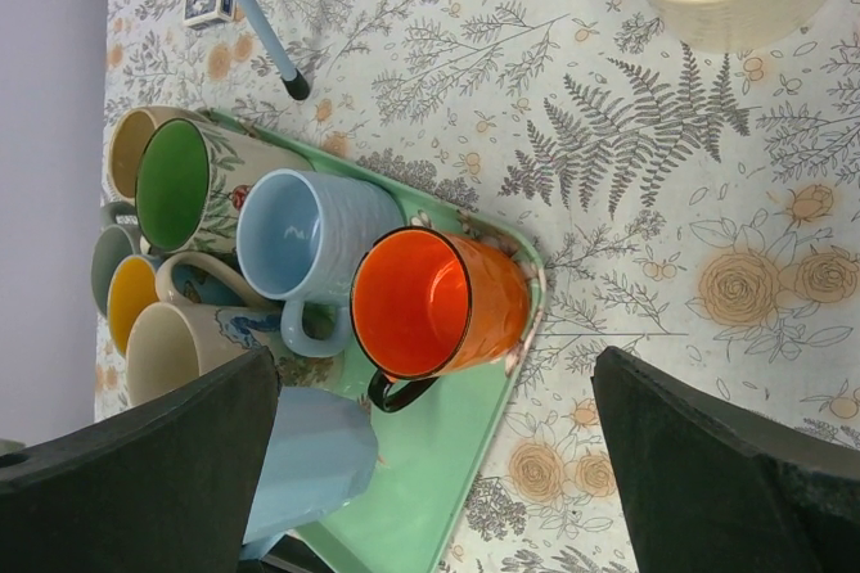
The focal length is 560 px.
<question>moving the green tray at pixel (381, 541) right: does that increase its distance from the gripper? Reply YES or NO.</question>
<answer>NO</answer>
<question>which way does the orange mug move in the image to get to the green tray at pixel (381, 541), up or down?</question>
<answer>down</answer>
